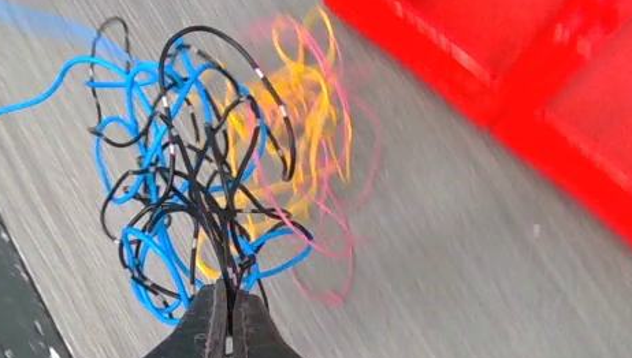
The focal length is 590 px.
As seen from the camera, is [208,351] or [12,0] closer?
[208,351]

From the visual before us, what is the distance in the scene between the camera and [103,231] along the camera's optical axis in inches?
14.64

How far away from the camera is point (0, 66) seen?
1.279 ft

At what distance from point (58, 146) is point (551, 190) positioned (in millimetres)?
310

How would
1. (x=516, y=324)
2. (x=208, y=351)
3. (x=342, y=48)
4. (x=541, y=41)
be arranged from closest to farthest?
1. (x=208, y=351)
2. (x=541, y=41)
3. (x=516, y=324)
4. (x=342, y=48)

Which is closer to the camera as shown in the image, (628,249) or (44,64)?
(628,249)

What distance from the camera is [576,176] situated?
32.8 centimetres

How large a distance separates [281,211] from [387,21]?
0.125m

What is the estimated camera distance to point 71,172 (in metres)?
0.378

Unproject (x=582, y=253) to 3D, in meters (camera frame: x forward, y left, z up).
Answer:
(0.360, -0.152, -0.044)

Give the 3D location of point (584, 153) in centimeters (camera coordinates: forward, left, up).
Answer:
(32.0, -13.4, 1.2)

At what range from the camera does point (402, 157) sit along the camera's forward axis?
37.1 centimetres

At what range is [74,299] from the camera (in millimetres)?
367

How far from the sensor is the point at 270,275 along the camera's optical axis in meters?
0.365

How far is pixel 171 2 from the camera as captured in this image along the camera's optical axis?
15.35 inches

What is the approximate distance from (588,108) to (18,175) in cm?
35.9

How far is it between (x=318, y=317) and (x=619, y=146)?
0.655 feet

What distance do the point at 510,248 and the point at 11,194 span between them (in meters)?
0.321

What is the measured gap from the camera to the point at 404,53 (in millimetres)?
346

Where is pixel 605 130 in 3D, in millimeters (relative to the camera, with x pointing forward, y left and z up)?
(367, -164, 26)

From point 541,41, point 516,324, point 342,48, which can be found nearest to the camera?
point 541,41

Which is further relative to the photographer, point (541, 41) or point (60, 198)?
point (60, 198)

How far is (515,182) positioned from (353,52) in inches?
4.90
